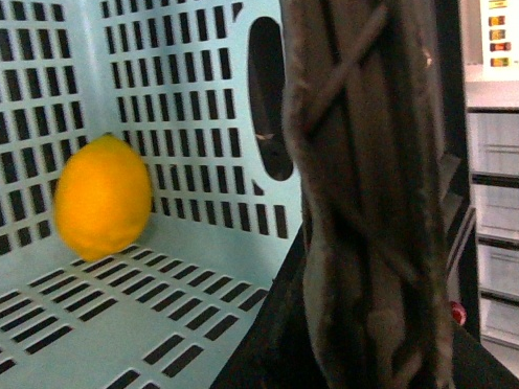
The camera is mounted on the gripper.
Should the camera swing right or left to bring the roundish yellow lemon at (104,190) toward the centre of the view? left
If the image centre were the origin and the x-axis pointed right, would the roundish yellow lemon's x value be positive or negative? negative
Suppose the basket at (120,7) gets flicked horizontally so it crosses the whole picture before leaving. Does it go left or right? right
